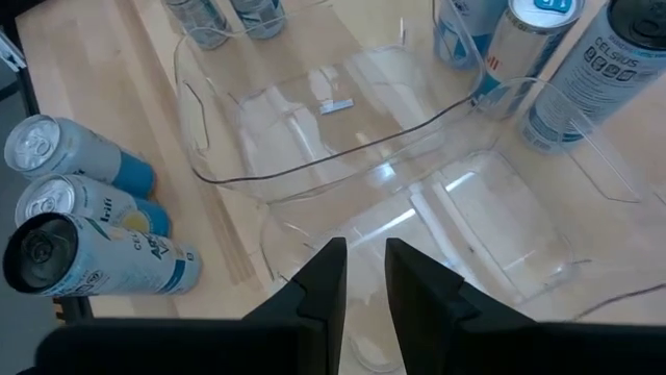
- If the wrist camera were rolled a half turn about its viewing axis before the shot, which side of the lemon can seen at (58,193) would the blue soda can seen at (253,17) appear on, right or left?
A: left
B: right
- A
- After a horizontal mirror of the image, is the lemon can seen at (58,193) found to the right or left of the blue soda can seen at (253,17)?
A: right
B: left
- A
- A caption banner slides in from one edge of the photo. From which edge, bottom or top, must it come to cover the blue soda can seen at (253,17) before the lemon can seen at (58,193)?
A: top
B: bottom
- A
